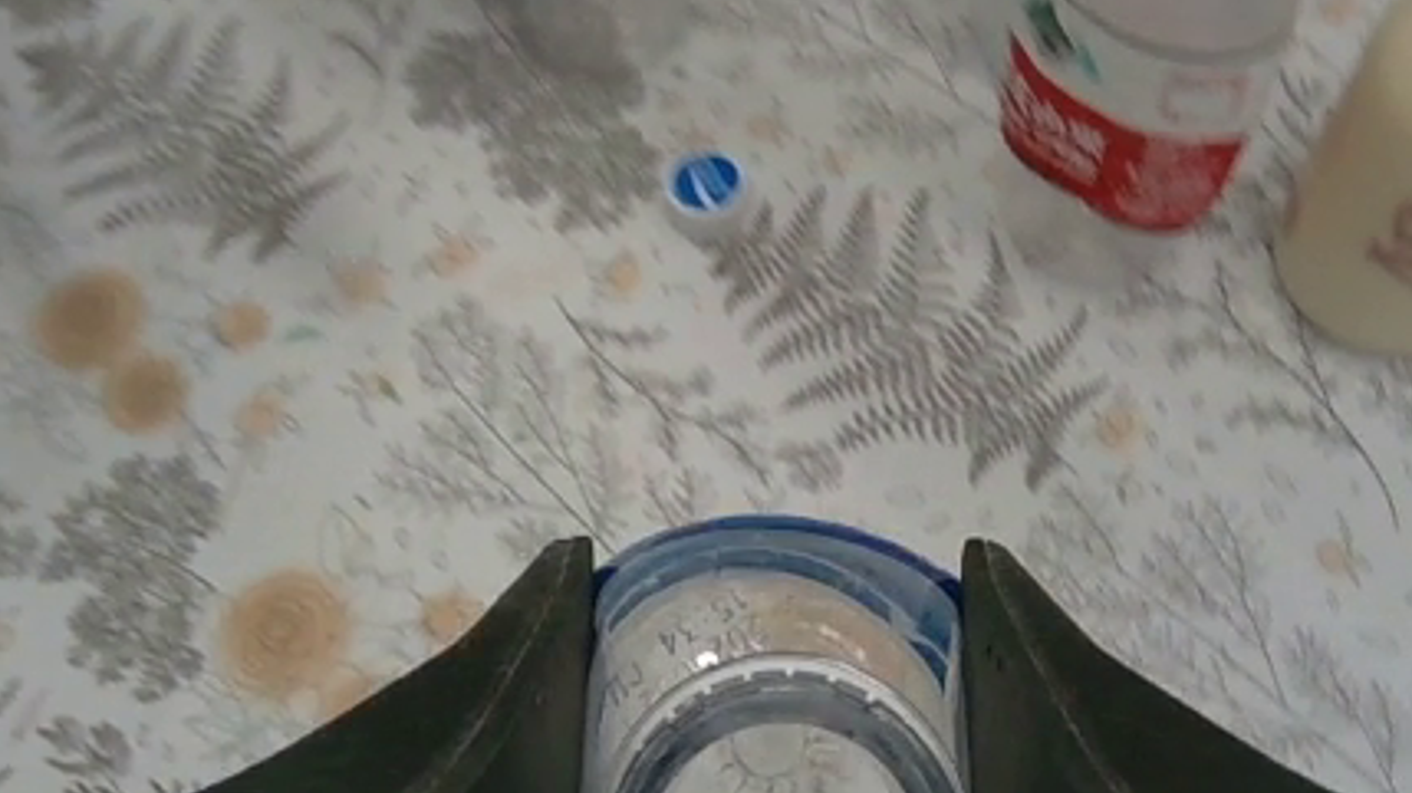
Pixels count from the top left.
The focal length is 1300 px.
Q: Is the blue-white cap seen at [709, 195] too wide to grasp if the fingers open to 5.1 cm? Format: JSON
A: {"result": false}
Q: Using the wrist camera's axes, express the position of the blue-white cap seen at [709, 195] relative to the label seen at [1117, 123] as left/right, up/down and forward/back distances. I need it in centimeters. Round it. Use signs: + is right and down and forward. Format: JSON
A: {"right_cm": -12, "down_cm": 1, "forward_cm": 8}
